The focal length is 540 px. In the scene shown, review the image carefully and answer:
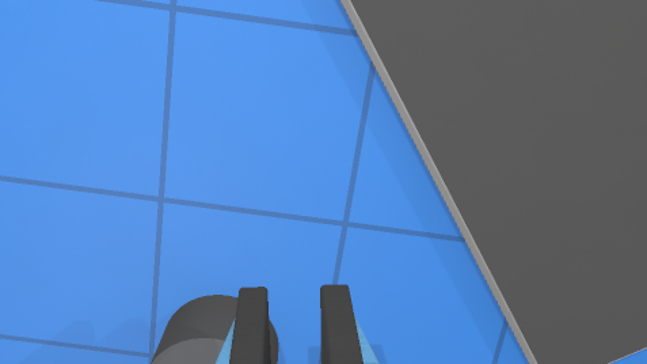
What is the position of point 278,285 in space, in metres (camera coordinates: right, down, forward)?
(-0.014, 0.032, 0.167)

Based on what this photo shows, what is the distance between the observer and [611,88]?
0.141m

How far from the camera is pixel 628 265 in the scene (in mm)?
158

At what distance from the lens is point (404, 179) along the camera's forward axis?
157 mm

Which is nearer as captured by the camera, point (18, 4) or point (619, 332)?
point (18, 4)

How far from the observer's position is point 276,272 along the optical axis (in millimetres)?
166

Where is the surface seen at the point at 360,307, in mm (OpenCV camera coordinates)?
(11, 39, 170)

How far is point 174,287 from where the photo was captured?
16.7 cm

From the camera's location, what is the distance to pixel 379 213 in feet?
0.525

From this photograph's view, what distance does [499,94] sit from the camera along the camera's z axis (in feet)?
0.461

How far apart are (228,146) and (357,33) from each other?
4.7 cm

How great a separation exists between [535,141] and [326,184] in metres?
0.057

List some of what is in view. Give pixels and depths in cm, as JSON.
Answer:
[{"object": "phone", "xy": [554, 116], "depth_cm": 14.3}, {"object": "cylinder", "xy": [195, 351], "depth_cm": 14.6}]

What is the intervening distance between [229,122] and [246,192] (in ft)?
0.069

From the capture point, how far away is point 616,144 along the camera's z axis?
146mm
